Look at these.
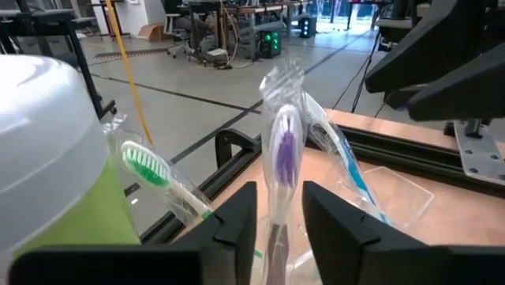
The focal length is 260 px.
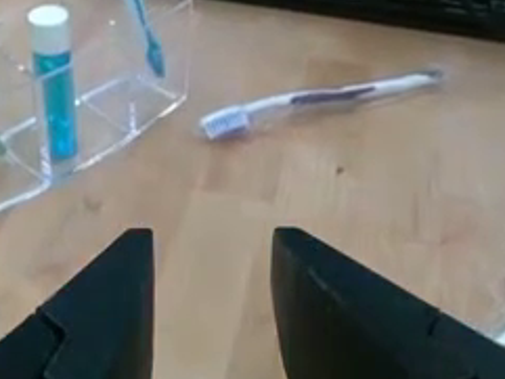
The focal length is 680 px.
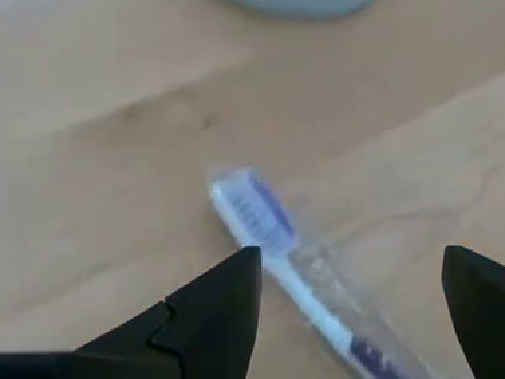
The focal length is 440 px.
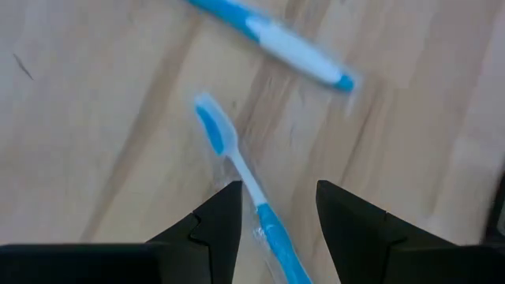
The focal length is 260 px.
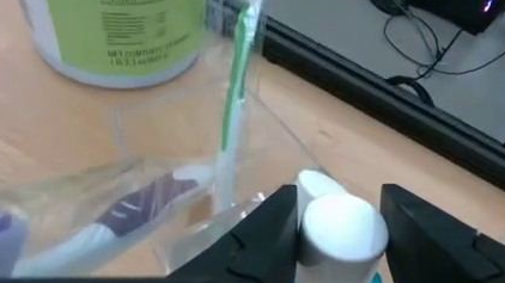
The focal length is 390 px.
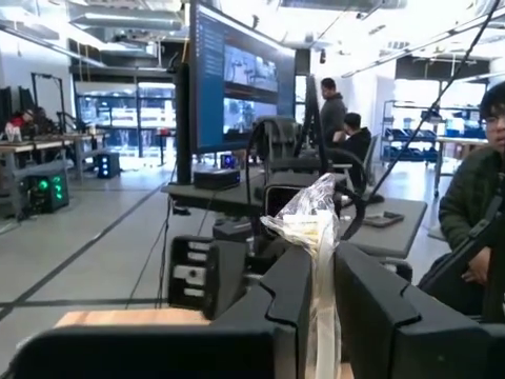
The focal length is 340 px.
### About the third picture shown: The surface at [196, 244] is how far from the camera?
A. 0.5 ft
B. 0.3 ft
A

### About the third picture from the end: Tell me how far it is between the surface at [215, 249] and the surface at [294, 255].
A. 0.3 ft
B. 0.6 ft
A

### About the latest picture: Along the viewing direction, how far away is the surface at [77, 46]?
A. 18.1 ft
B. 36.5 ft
A

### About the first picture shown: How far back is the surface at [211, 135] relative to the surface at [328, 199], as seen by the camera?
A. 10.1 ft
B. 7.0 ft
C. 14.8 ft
B

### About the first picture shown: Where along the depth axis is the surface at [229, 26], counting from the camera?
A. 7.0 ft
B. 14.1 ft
B

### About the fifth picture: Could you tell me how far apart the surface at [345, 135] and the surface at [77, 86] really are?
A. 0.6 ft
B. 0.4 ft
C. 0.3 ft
A

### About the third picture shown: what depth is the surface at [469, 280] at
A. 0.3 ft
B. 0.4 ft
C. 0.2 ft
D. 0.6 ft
A

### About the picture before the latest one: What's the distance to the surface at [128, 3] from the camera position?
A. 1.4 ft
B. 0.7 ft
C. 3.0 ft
B

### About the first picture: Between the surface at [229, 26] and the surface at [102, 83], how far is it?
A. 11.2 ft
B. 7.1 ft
B

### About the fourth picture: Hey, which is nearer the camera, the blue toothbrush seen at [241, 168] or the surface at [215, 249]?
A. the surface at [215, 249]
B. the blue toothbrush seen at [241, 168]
A

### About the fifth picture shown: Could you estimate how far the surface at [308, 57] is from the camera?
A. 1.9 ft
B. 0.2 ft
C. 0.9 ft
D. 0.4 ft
C

